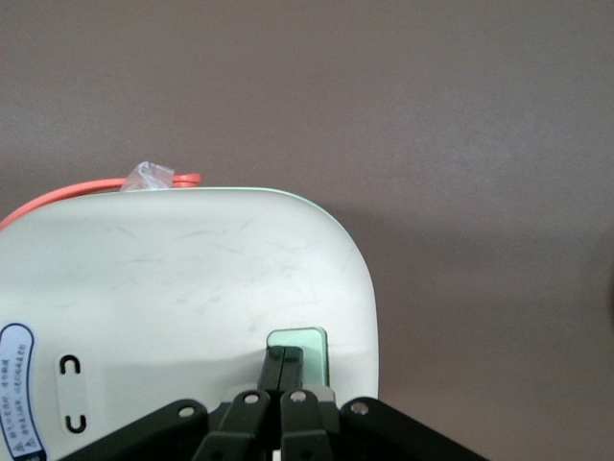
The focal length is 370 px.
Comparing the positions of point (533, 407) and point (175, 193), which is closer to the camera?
point (175, 193)

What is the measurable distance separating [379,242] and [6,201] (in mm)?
329

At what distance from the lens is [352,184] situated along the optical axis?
33.2cm

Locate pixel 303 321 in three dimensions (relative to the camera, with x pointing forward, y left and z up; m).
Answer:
(0.152, 0.003, -0.037)

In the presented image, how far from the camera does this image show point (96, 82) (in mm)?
311

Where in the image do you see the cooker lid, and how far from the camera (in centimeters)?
(182, 288), 15.0 centimeters

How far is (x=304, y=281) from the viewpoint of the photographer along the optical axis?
0.502ft

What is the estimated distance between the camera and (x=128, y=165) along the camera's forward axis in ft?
1.049

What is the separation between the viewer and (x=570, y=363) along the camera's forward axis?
362mm

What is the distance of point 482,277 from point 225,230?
0.922 feet

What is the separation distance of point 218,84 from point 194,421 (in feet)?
0.934

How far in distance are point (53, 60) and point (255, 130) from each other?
17.7 centimetres

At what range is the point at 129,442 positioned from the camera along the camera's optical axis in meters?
0.089

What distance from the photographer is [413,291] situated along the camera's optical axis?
0.346 meters

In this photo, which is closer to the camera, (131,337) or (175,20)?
(131,337)

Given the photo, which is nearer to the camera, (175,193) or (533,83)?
(175,193)

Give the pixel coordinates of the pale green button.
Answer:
(304,347)

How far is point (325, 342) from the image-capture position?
0.152 m

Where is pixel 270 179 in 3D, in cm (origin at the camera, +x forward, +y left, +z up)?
(32.7, 3.6, 4.6)
